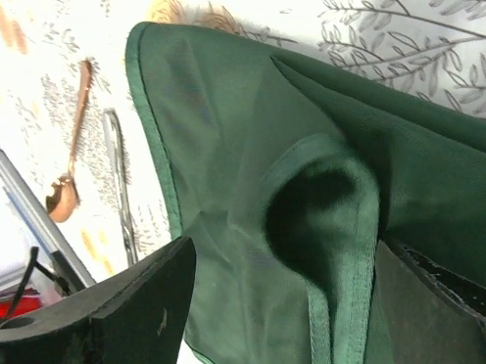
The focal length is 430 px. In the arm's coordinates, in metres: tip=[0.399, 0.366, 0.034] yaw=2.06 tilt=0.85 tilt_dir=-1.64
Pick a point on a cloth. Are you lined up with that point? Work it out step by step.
Cloth: pixel (315, 163)
Where the gripper would land if lowered straight down: (314, 225)
Offset right in the image ≈ 0.003 m
Offset up in the image ≈ 0.028 m
Image right, in the arm's axes = (cos(yaw), sin(yaw)) = (cos(2.06), sin(2.06)) = (-0.470, 0.883)
Image up, in the arm's axes = (-sin(yaw), cos(yaw)) = (-0.883, -0.470)
Move = offset right · image right + offset up · image up = 0.003 · (-0.470, 0.883) + 0.028 · (-0.883, -0.470) = (-0.026, -0.011) m
Goal = tip + move = (0.399, 0.366) + (-0.026, -0.011) = (0.373, 0.355) m
Length of the move = √((-0.026)² + (-0.011)²) = 0.028 m
Lined up (within 0.02 m)? 0.028 ≥ 0.02, so no
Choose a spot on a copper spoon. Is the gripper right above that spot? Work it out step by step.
Copper spoon: pixel (62, 201)
Where the gripper would land if lowered straight down: (314, 225)
Offset right in the image ≈ -0.313 m
Offset up in the image ≈ -0.105 m, after correcting for the viewing angle (in raw pixels, the point is above the landing spot)
Image right, in the arm's axes = (cos(yaw), sin(yaw)) = (cos(2.06), sin(2.06)) = (-0.470, 0.883)
Image up, in the arm's axes = (-sin(yaw), cos(yaw)) = (-0.883, -0.470)
Move = offset right · image right + offset up · image up = -0.313 · (-0.470, 0.883) + (-0.105) · (-0.883, -0.470) = (0.240, -0.227) m
Goal = tip + move = (0.399, 0.366) + (0.240, -0.227) = (0.639, 0.139) m
Length of the move = √(0.240² + (-0.227)²) = 0.330 m
Lined up (within 0.02 m)? 0.330 ≥ 0.02, so no
